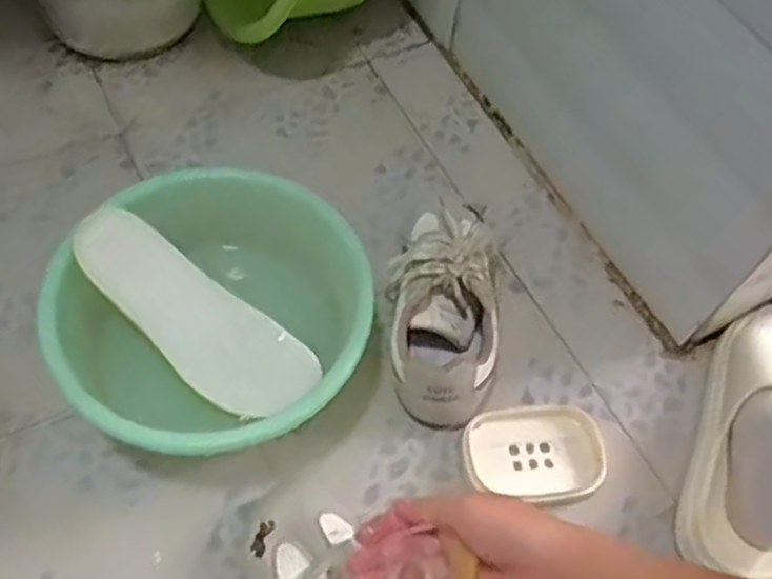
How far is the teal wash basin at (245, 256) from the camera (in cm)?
63.4
